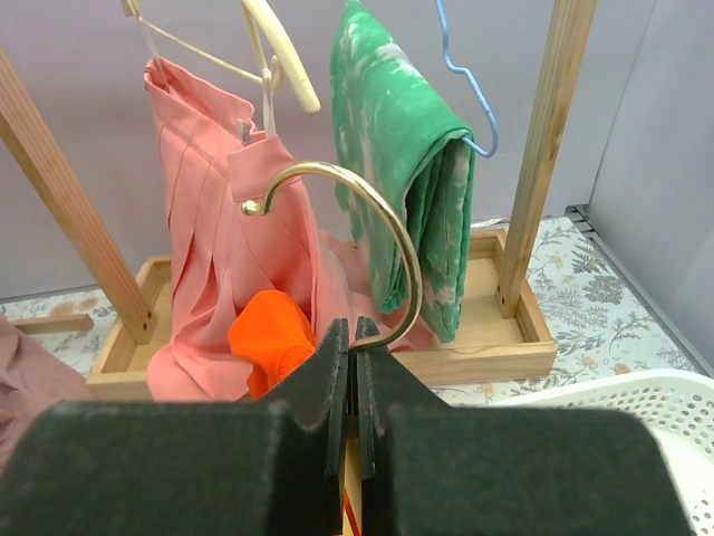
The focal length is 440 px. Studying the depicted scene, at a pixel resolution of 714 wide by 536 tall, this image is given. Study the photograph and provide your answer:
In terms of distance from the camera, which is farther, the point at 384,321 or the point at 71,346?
the point at 71,346

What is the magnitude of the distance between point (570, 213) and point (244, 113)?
0.614 meters

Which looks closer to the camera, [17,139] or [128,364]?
[17,139]

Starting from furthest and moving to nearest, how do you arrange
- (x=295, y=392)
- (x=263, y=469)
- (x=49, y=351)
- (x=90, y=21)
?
(x=49, y=351), (x=90, y=21), (x=295, y=392), (x=263, y=469)

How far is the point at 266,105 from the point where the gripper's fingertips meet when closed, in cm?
19.2

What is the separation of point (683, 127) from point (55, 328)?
935 mm

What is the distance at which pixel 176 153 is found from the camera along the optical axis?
51.1 cm

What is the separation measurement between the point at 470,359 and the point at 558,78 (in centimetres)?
30.5

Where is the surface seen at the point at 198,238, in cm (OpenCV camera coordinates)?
(-19.4, -4.2, 53.4)

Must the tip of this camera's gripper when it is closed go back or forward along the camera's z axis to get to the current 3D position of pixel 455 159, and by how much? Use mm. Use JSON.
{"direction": "forward", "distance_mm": 188}

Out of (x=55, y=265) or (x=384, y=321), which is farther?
(x=55, y=265)

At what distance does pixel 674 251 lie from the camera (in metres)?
0.608

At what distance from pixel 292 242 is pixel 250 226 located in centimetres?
3.9

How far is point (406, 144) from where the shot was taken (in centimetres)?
33.5

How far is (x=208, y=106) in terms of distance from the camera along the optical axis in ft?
1.609

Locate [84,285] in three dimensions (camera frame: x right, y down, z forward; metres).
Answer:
(-0.473, 0.021, 0.751)

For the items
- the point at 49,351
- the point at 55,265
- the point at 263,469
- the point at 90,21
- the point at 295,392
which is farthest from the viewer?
the point at 55,265

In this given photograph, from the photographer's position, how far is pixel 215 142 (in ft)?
1.611

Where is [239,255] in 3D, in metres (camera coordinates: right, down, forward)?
(-0.112, -0.017, 0.415)

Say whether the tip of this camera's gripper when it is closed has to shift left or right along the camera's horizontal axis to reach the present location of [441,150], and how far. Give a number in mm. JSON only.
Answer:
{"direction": "right", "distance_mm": 67}

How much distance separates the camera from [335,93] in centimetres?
49.4

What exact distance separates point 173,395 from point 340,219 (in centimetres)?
38.9

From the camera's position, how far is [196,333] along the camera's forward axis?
53.0cm

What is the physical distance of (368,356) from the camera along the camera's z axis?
0.107 m

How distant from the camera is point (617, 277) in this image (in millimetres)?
658

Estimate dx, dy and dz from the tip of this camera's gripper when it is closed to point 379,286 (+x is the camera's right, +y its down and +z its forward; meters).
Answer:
(0.026, -0.005, 0.325)

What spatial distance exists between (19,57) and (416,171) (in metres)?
0.531
